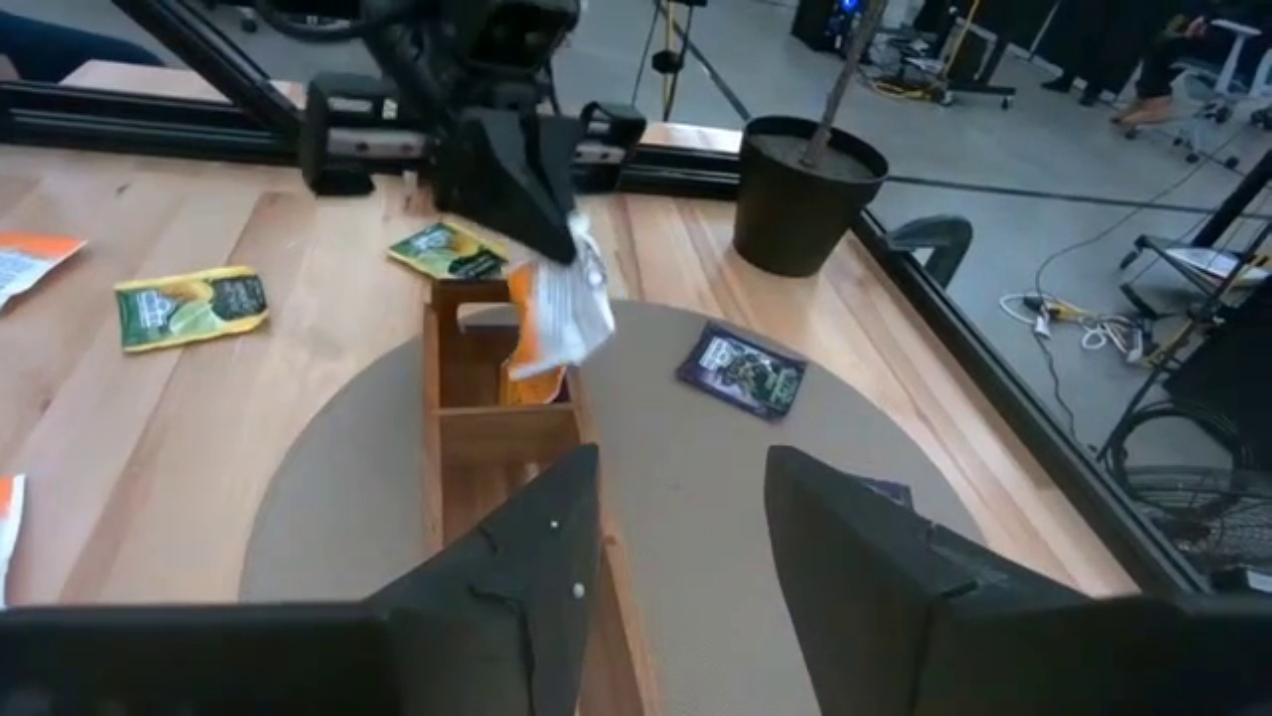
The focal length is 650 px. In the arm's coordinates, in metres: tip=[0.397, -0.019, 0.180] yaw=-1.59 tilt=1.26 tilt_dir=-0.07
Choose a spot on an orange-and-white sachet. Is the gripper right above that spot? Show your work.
Orange-and-white sachet: pixel (557, 309)
Spot straight below the gripper: below the picture
Error right in the picture ≈ -0.029 m
Error up in the picture ≈ 0.173 m
Picture right, in the arm's axes = (cos(yaw), sin(yaw)) = (cos(-1.59), sin(-1.59)) = (-0.019, -1.000)
Picture up, in the arm's axes = (-sin(yaw), cos(yaw)) = (1.000, -0.019)
Move = error right × picture right + error up × picture up = -0.029 × (-0.019, -1.000) + 0.173 × (1.000, -0.019) = (0.174, 0.026) m
Target = tip + move = (0.397, -0.019) + (0.174, 0.026) = (0.571, 0.007) m
Length of the move = √(0.174² + 0.026²) = 0.176 m
Lined up (within 0.02 m)? 0.176 ≥ 0.02, so no
